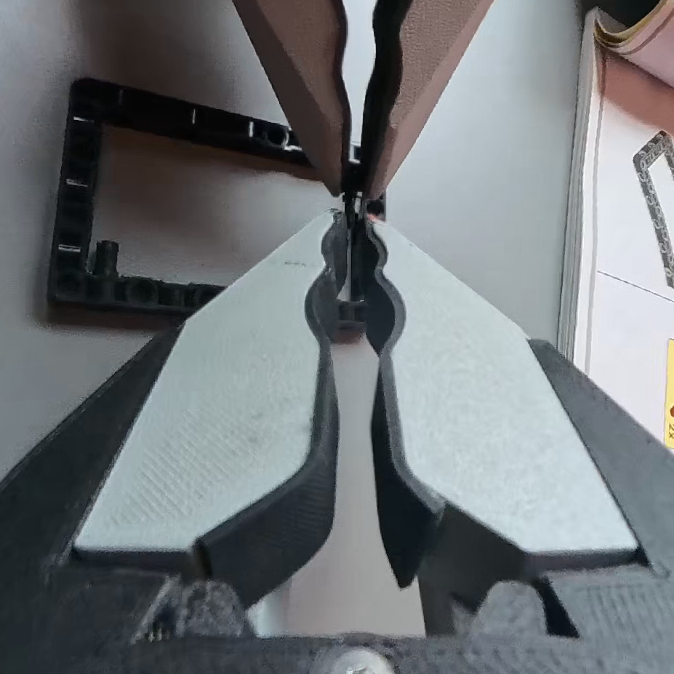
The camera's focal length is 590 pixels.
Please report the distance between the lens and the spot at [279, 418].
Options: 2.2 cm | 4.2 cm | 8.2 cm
8.2 cm
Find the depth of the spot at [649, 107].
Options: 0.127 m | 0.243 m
0.243 m
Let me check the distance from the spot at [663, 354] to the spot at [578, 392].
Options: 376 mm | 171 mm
171 mm
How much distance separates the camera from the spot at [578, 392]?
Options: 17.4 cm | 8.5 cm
8.5 cm
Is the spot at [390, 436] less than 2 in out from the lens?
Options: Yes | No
No
